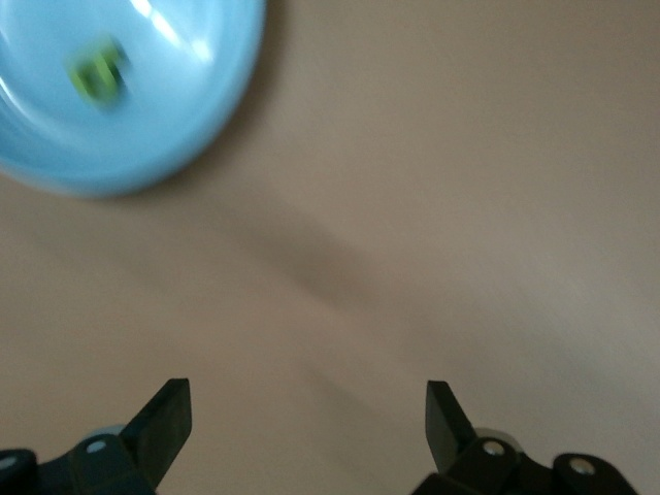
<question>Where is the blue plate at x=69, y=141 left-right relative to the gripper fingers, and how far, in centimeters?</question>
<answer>13.7 to the left</answer>
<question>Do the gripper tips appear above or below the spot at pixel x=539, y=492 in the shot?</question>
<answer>above</answer>
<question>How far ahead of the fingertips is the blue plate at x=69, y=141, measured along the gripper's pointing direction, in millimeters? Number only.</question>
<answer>67</answer>
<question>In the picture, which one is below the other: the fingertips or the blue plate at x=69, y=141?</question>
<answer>the fingertips</answer>
